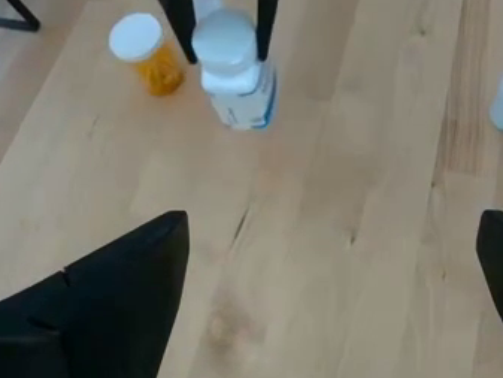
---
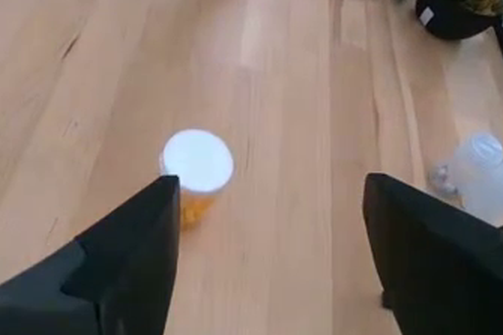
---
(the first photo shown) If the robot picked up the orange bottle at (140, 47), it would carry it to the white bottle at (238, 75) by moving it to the right in the frame.
